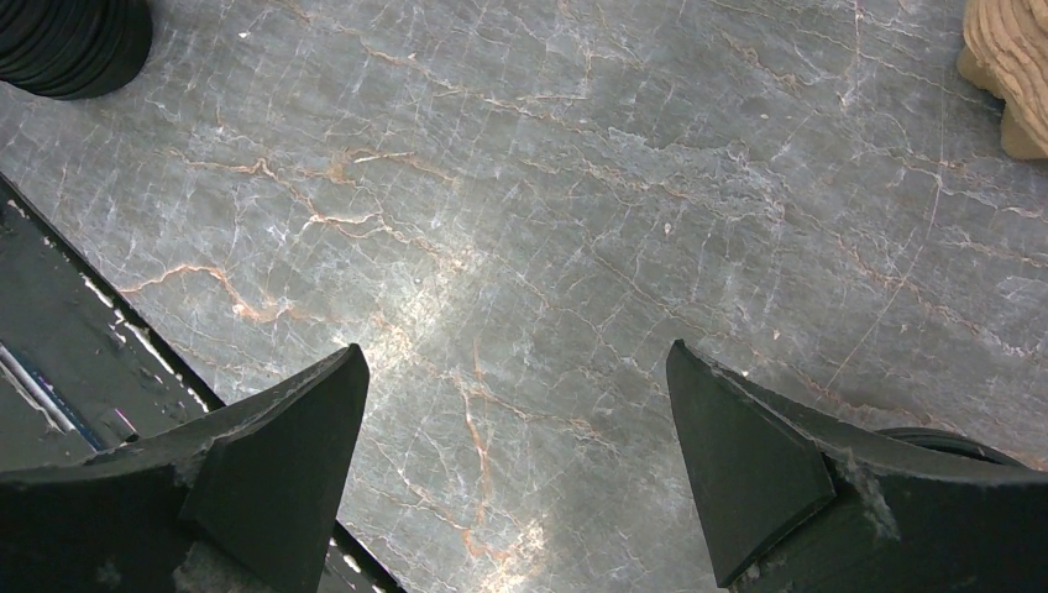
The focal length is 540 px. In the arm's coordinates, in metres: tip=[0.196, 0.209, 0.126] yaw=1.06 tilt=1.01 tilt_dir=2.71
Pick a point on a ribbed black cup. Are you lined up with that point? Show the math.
Ribbed black cup: pixel (74, 42)
Where the gripper would land if lowered vertically: (549, 360)
Gap right in the picture ≈ -0.245 m
Gap up in the picture ≈ 0.164 m
Picture right, in the arm's axes = (cos(yaw), sin(yaw)) = (cos(1.06), sin(1.06)) = (0.489, 0.872)
Picture up, in the arm's axes = (-sin(yaw), cos(yaw)) = (-0.872, 0.489)
Move = gap right * picture right + gap up * picture up = -0.245 * (0.489, 0.872) + 0.164 * (-0.872, 0.489) = (-0.263, -0.133) m
Goal = tip + move = (0.196, 0.209) + (-0.263, -0.133) = (-0.067, 0.076) m
Distance to move = sqrt((-0.263)^2 + (-0.133)^2) = 0.295 m
Lined up (within 0.02 m)? 0.295 >= 0.02, so no
